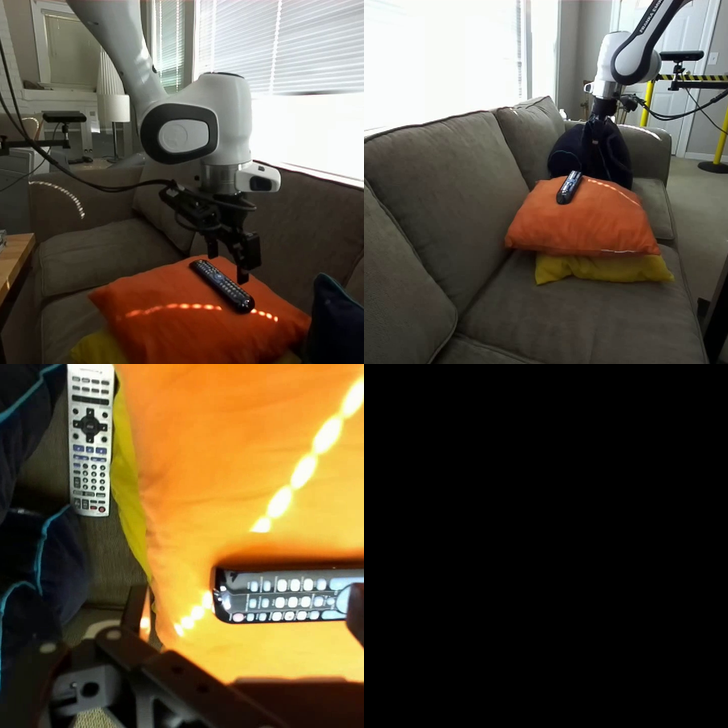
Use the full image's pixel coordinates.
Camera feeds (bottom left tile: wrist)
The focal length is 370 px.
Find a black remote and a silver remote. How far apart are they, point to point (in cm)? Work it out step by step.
Black remote: pixel (288, 586), depth ~ 26.5 cm
Silver remote: pixel (89, 465), depth ~ 43.7 cm
Gap in the image plane ~ 22.3 cm
Depth gap = 43.7 - 26.5 = 17.2 cm
Total distance = sqrt(gap in the image plane**2 + depth gap**2) = sqrt(22.3**2 + 17.2**2) = 28.2 cm
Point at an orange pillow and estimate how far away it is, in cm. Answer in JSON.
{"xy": [208, 465], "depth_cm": 25.5}
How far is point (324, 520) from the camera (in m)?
0.261
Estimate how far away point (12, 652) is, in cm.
30.4
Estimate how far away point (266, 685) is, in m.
0.096
